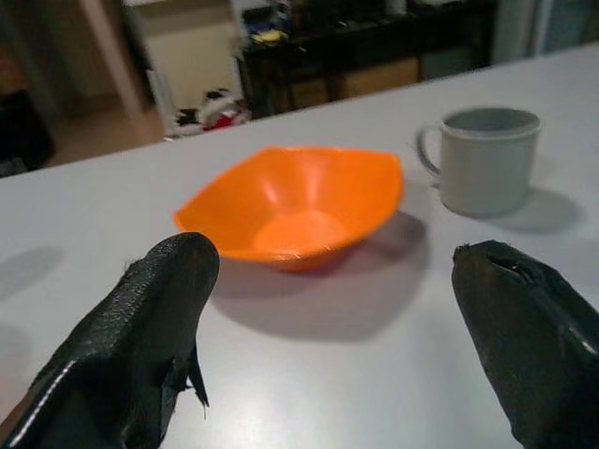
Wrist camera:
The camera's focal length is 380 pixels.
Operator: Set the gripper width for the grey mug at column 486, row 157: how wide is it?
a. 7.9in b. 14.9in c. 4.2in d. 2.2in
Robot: c
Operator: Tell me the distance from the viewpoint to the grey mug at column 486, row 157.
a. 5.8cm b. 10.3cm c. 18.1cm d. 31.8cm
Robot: d
